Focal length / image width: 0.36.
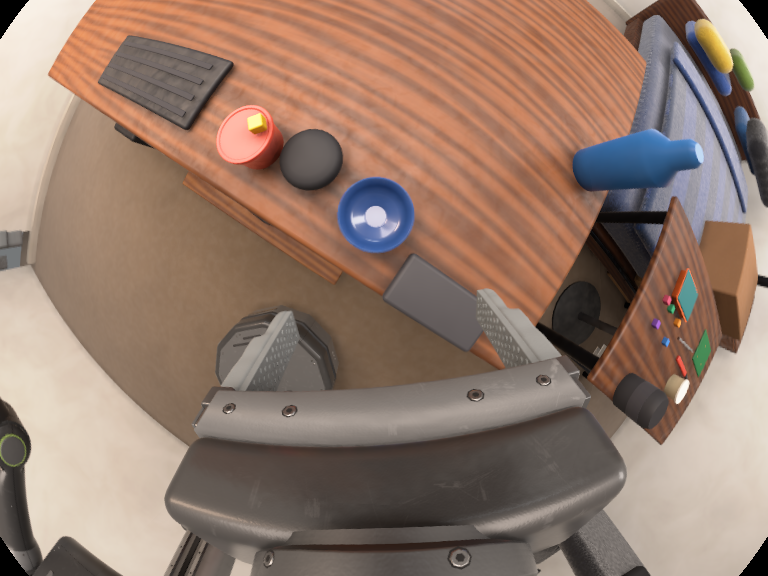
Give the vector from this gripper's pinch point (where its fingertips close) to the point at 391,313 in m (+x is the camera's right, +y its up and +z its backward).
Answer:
(0.033, -0.097, -1.062)

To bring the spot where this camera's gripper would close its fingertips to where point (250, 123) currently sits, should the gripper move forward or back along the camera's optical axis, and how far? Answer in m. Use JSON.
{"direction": "forward", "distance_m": 0.134}

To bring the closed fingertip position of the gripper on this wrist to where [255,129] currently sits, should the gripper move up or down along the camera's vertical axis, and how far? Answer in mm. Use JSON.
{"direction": "up", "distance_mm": 231}

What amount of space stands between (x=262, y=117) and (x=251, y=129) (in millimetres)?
23

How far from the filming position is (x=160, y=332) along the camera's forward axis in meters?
1.199

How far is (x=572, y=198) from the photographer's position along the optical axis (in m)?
0.428

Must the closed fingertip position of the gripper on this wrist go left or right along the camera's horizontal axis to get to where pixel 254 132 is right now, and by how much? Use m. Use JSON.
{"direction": "left", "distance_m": 0.180}

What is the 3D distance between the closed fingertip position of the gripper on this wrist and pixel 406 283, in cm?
26.2

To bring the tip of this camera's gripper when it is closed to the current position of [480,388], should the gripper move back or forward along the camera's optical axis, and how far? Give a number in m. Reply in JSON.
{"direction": "back", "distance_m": 0.095}

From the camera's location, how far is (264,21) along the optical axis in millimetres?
332

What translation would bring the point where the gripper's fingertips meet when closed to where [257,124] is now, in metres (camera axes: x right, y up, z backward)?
(-0.170, 0.236, -0.135)

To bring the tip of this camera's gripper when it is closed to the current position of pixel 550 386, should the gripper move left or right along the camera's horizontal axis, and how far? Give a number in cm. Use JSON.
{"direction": "right", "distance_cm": 4.5}

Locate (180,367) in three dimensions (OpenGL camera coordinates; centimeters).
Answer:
(-117.4, -45.9, -124.3)

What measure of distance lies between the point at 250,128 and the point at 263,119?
2.2cm

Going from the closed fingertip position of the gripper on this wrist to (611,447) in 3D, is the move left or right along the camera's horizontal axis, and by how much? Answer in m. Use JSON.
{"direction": "right", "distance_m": 0.050}

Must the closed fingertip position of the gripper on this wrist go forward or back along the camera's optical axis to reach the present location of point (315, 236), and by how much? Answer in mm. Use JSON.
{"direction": "forward", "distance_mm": 263}

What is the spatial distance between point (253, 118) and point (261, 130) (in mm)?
22

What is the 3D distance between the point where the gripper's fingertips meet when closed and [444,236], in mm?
305

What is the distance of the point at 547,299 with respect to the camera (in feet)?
1.523

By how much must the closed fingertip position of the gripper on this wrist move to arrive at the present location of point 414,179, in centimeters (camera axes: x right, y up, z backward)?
(4.8, 18.9, -25.2)
